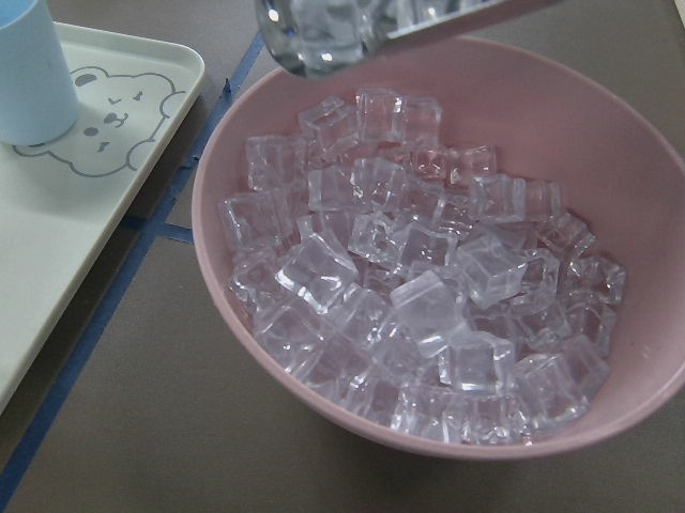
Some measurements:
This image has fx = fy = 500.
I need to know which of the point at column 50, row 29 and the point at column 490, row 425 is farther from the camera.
the point at column 50, row 29
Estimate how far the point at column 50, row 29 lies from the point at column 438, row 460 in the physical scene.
about 0.319 meters
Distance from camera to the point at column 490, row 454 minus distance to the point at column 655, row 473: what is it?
about -0.082 meters
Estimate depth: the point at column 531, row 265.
about 0.227 meters
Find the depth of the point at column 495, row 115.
about 0.264 meters
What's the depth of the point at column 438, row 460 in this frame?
about 0.231 meters
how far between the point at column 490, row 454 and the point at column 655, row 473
about 0.138 meters
